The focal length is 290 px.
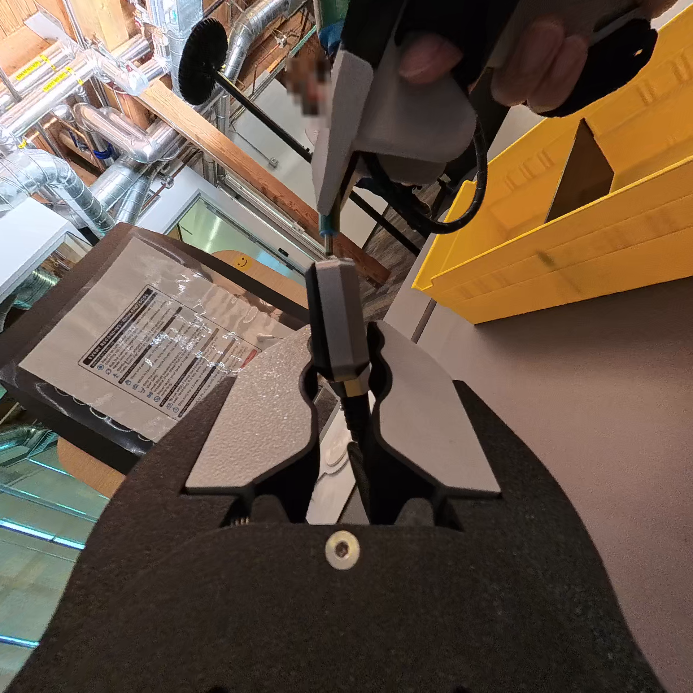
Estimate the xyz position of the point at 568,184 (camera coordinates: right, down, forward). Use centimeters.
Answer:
(21.4, -15.6, 28.0)

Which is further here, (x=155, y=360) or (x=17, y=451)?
(x=17, y=451)

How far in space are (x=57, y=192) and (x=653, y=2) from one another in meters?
3.27

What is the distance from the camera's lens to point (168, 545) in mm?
53

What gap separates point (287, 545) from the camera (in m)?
0.05

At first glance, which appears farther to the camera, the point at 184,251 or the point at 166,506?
the point at 184,251

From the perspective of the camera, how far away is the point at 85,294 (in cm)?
37.4

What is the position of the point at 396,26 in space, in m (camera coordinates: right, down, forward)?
(0.018, -0.114, 0.103)

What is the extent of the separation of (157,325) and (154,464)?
1.238 feet

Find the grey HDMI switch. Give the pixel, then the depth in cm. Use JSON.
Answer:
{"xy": [334, 318], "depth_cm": 9.1}

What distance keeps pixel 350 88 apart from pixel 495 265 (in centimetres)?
22.4

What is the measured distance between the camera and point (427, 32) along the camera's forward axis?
0.10 metres

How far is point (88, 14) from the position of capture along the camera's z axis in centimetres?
201.0

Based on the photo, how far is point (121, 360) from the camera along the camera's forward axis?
363mm

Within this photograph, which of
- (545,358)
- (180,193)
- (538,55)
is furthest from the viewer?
(180,193)

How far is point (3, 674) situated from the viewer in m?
2.01

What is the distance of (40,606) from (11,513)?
1.65m

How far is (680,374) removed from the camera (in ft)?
0.63
